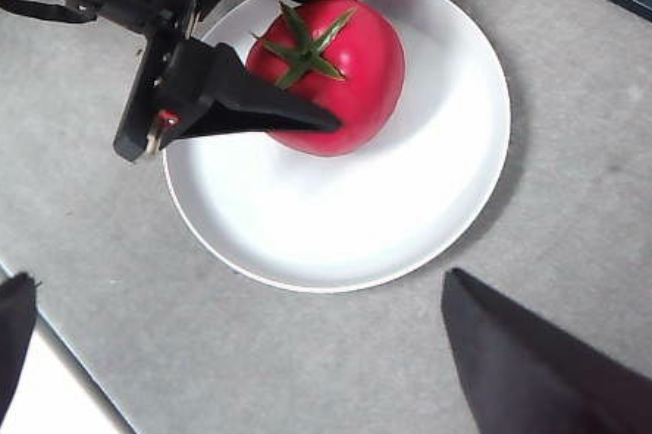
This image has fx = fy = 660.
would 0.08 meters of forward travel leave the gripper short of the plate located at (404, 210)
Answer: yep
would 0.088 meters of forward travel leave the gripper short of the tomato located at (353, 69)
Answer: yep
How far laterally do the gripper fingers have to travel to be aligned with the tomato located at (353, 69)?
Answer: Approximately 0.052 meters right.
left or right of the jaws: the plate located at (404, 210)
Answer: Hmm, right.
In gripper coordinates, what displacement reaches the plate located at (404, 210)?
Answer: You'd move 0.084 meters right, 0.087 meters down and 0.196 meters forward.
